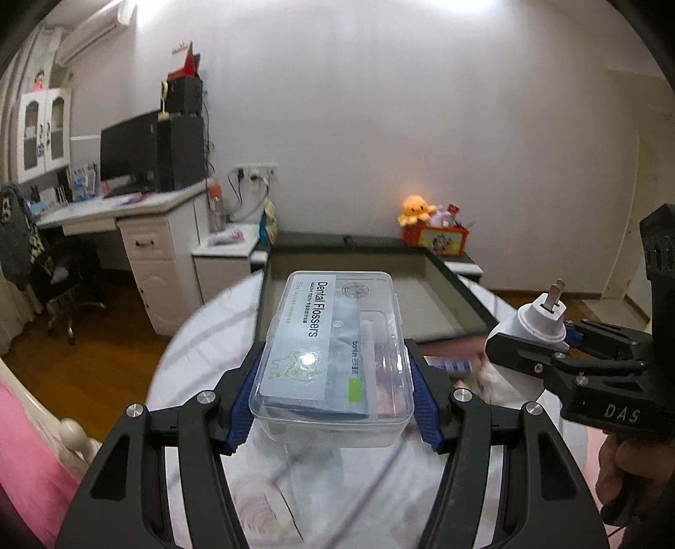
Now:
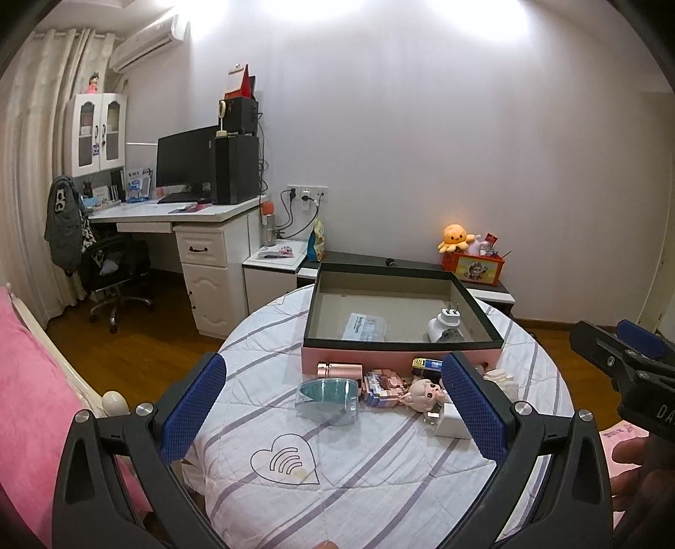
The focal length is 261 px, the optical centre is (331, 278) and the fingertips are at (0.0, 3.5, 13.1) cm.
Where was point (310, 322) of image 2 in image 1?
[261, 318]
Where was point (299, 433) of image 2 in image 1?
[265, 477]
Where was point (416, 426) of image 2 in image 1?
[410, 447]
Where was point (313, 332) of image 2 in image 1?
[266, 329]
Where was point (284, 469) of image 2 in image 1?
[256, 526]
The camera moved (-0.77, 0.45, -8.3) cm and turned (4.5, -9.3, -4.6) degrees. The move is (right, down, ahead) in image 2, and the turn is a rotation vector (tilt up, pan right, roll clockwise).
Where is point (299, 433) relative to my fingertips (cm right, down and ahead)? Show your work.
Same point in image 1: (265, 477)
Lens distortion: too large to triangulate
Estimated depth ≈ 23.8 cm
Right of the camera ≈ -3.4 cm
Down from the camera ≈ 16.3 cm
Offset = (right, down, depth) - fingertips = (-3.4, 16.3, 23.8) - (0.0, 3.5, 13.1) = (-3.4, 12.8, 10.7) cm
Would the fingertips close on that exact spot? no
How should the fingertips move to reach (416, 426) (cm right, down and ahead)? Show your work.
Same point in image 1: (410, 447)
Lens distortion: too large to triangulate
Estimated depth ≈ 25.0 cm
Right of the camera ≈ 9.6 cm
Down from the camera ≈ 16.8 cm
Offset = (right, down, depth) - fingertips = (9.6, 16.8, 25.0) - (0.0, 3.5, 13.1) = (9.6, 13.3, 11.9) cm
Would the fingertips close on that exact spot? no
